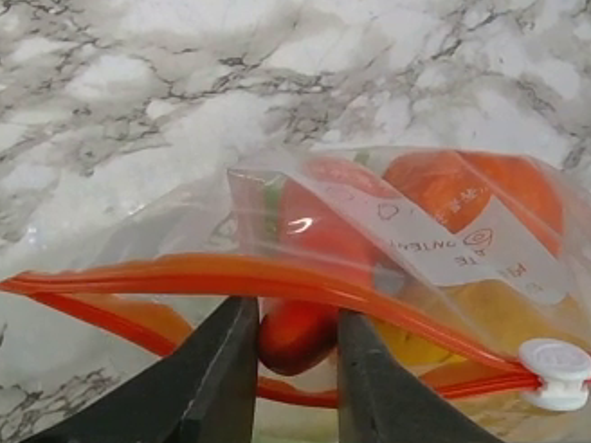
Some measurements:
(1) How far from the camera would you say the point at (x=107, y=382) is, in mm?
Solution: 342 mm
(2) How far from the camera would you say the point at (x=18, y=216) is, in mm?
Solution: 332 mm
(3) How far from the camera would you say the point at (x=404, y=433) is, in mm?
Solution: 78 mm
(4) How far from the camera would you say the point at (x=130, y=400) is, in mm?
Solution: 90 mm
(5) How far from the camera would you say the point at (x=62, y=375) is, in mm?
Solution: 332 mm
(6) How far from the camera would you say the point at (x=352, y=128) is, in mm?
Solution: 427 mm
